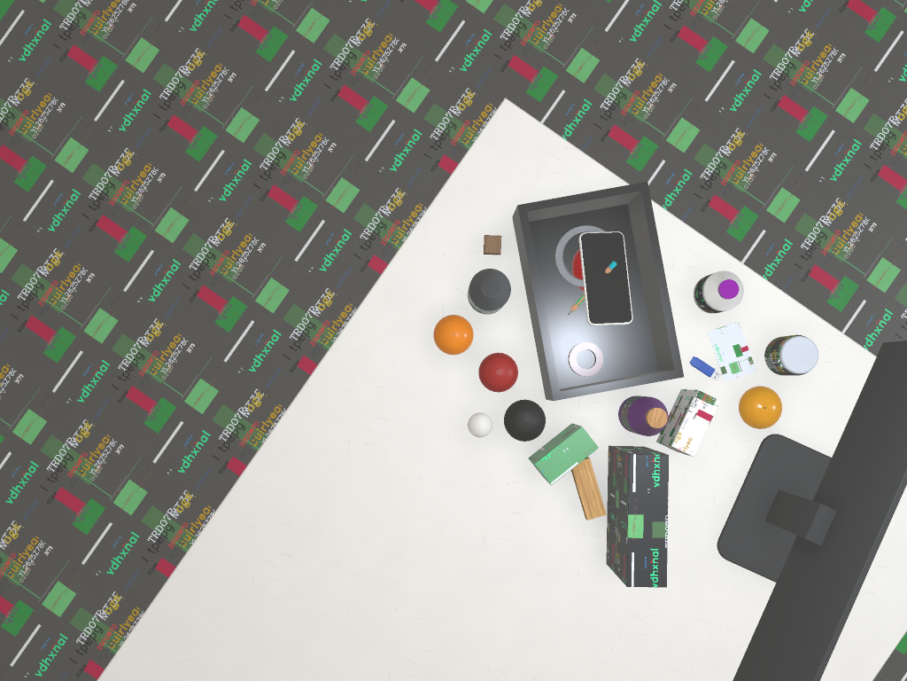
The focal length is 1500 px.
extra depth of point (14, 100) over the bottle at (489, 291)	0.9m.
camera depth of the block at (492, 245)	2.4m.
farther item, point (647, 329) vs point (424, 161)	Point (424, 161).
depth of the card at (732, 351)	2.4m.
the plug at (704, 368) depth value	2.4m.
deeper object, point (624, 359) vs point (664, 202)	Point (664, 202).
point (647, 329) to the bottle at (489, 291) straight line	0.3m.
